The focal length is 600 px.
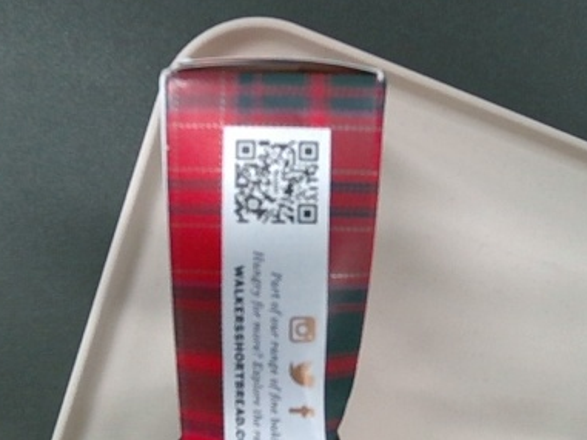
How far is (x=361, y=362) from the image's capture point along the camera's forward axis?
0.745ft

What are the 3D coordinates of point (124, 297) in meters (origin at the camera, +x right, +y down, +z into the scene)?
(-0.059, 0.027, 0.209)

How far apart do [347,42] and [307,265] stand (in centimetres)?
13.0

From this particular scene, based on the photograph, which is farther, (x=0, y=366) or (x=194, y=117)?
(x=0, y=366)

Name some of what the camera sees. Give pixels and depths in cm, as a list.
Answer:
- red cookie box (273,303): 10.6 cm
- tray (544,362): 24.0 cm

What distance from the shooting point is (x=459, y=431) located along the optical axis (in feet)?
0.782

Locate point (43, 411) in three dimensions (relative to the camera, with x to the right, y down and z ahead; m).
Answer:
(-0.089, 0.069, 0.213)

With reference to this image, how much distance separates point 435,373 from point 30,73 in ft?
0.597

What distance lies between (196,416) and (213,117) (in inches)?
2.19

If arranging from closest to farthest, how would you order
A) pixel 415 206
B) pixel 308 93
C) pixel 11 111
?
pixel 308 93
pixel 11 111
pixel 415 206

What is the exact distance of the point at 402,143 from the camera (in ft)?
0.713

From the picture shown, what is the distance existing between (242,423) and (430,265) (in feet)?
0.434

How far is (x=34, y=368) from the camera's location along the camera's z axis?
21.0 cm

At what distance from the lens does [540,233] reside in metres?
0.231

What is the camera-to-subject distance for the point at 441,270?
0.745ft

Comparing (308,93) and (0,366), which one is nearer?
(308,93)

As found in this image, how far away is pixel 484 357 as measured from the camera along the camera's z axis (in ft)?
0.772

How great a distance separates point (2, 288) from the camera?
0.205 meters
